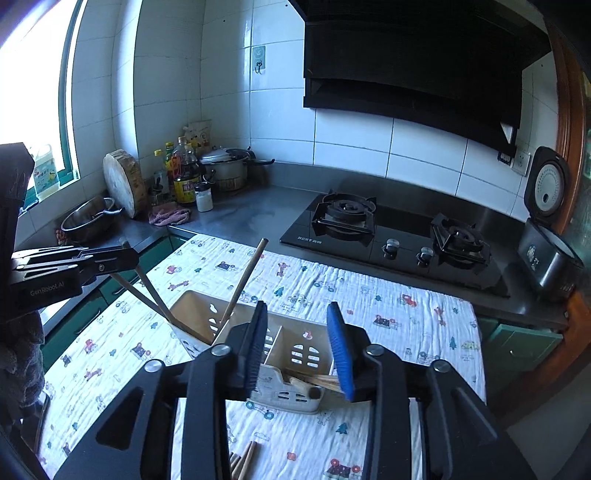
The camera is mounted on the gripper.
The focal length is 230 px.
Q: Measure the straight-line distance from the surface at (x=127, y=210) to the surface at (x=443, y=321). In cm, please. Format: JSON
A: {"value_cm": 113.7}
Q: Which sits in front relative to the camera, the surface at (x=443, y=321) or the surface at (x=130, y=194)? Format: JSON
A: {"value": "surface at (x=443, y=321)"}
Q: Tell me the distance between the camera and the surface at (x=166, y=180). In cm, please. Format: JSON
A: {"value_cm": 84.1}
Q: Which is closer: the surface at (x=127, y=210), the surface at (x=136, y=329)? Format: JSON
A: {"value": "surface at (x=136, y=329)"}
Q: How much farther off is the surface at (x=263, y=168) than the surface at (x=414, y=307) (cm)? Format: JSON
A: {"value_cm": 62.6}
Q: I'm wondering how far the surface at (x=166, y=180) is from the surface at (x=414, y=307). In cm, please. Format: JSON
A: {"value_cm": 100.5}
